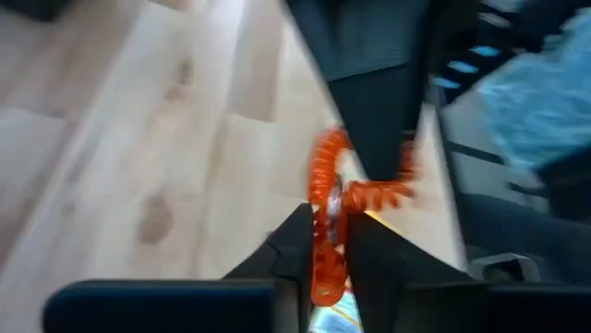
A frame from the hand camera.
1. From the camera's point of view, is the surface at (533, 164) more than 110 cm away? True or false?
True.
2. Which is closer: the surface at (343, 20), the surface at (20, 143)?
The surface at (343, 20).
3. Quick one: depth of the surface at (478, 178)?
167.2 cm.
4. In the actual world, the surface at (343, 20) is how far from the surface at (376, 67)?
1.9 cm.
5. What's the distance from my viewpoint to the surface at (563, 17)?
48.3 cm.
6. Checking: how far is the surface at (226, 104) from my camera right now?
25.1 cm.
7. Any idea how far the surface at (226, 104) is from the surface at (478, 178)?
178.8 cm.
